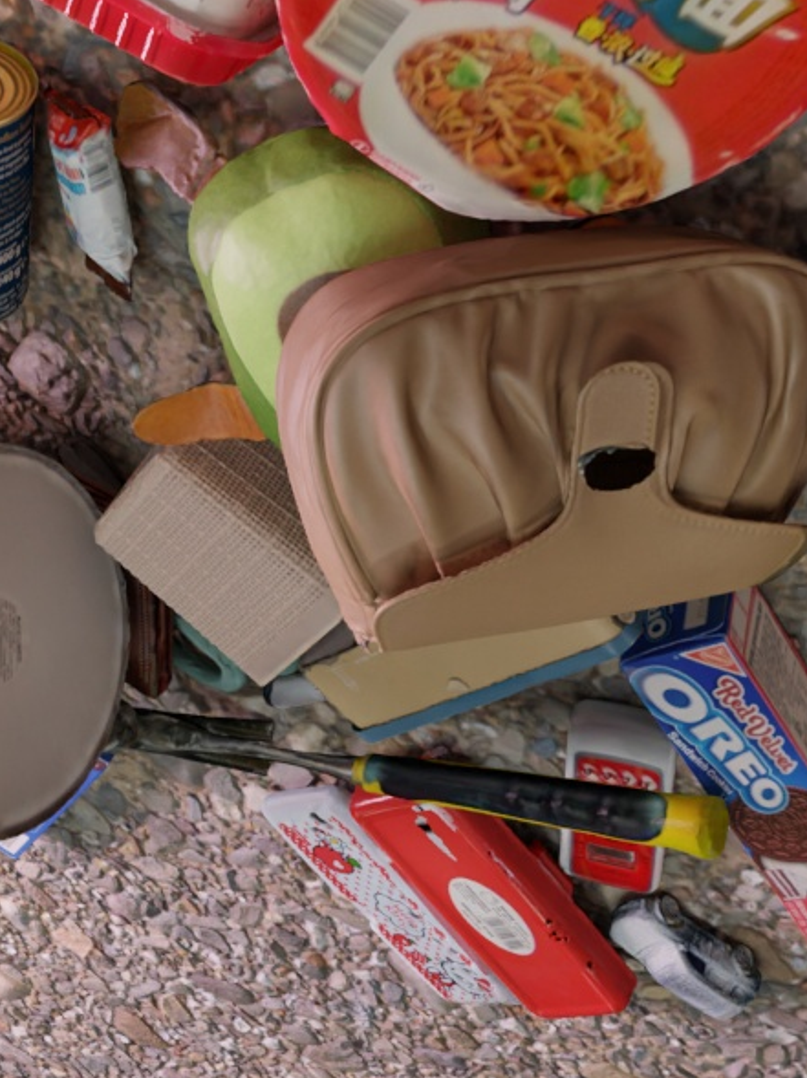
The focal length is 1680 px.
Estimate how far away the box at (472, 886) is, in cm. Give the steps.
Opposite edges: (265, 799), (628, 1004)
Physical size ≈ 24.3 cm
Size in the image = sqrt((628 - 265)^2 + (1004 - 799)^2) = 417 px
Distance = focal length * physical size / size in the image = 1680 * 24.3 / 417 = 97.9 cm
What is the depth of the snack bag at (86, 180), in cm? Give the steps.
Opposite edges: (69, 92), (115, 292)
Physical size ≈ 8.9 cm
Size in the image = sqrt((115 - 69)^2 + (292 - 92)^2) = 205 px
Distance = focal length * physical size / size in the image = 1680 * 8.9 / 205 = 72.9 cm
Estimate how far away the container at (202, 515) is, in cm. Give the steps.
Opposite edges: (140, 412), (301, 660)
Physical size ≈ 13.9 cm
Size in the image = sqrt((301 - 140)^2 + (660 - 412)^2) = 296 px
Distance = focal length * physical size / size in the image = 1680 * 13.9 / 296 = 78.9 cm
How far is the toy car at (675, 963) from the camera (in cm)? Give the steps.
Opposite edges: (616, 907), (753, 999)
Physical size ≈ 9.2 cm
Size in the image = sqrt((753 - 616)^2 + (999 - 907)^2) = 165 px
Distance = focal length * physical size / size in the image = 1680 * 9.2 / 165 = 93.7 cm
